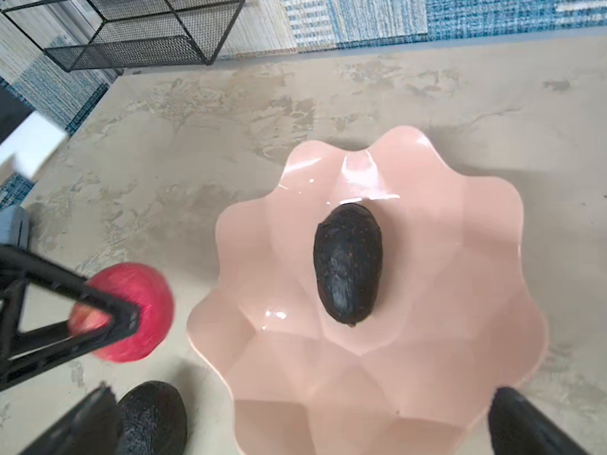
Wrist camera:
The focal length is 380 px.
<question>In the image, is the red apple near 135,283 up or down from the salmon-pink fruit bowl near 368,397?
A: down
B: up</question>
<answer>B</answer>
<question>With a forward move of 5.1 centimeters, do the fingertips end up short of where they'd be level with the salmon-pink fruit bowl near 368,397?
A: Yes
B: No</question>
<answer>A</answer>
<question>The salmon-pink fruit bowl near 368,397 right of hand?
A: No
B: Yes</question>
<answer>B</answer>
<question>Taking the salmon-pink fruit bowl near 368,397 as reference, does the red apple lie to the right or left of it in the picture?
A: left
B: right</question>
<answer>A</answer>
